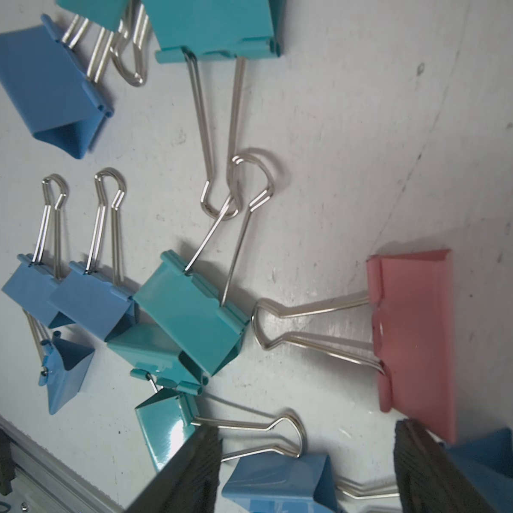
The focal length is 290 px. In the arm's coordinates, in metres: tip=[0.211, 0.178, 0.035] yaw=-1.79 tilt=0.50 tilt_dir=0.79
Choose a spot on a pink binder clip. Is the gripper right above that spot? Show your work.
Pink binder clip: pixel (409, 296)
Going straight down, the gripper lands at: (318, 393)
Error right in the picture ≈ 0.029 m
Error up in the picture ≈ 0.043 m
Picture right, in the arm's axes = (cos(yaw), sin(yaw)) = (cos(-1.79), sin(-1.79)) = (-0.217, -0.976)
Picture up, in the arm's axes = (-sin(yaw), cos(yaw)) = (0.976, -0.217)
Move = error right · picture right + error up · picture up = 0.029 · (-0.217, -0.976) + 0.043 · (0.976, -0.217) = (0.036, -0.038) m
Target = tip + move = (0.211, 0.178) + (0.036, -0.038) = (0.247, 0.140) m
Distance to move = √(0.036² + (-0.038)²) = 0.052 m
Lined up (within 0.02 m)? 0.052 ≥ 0.02, so no
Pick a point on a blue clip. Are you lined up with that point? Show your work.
Blue clip: pixel (58, 102)
Going straight down, the gripper lands at: (318, 393)
Error right in the picture ≈ -0.115 m
Error up in the picture ≈ 0.109 m
Picture right, in the arm's axes = (cos(yaw), sin(yaw)) = (cos(-1.79), sin(-1.79)) = (-0.217, -0.976)
Picture up, in the arm's axes = (-sin(yaw), cos(yaw)) = (0.976, -0.217)
Move = error right · picture right + error up · picture up = -0.115 · (-0.217, -0.976) + 0.109 · (0.976, -0.217) = (0.131, 0.089) m
Target = tip + move = (0.211, 0.178) + (0.131, 0.089) = (0.342, 0.267) m
Distance to move = √(0.131² + 0.089²) = 0.158 m
Lined up (within 0.02 m)? 0.158 ≥ 0.02, so no
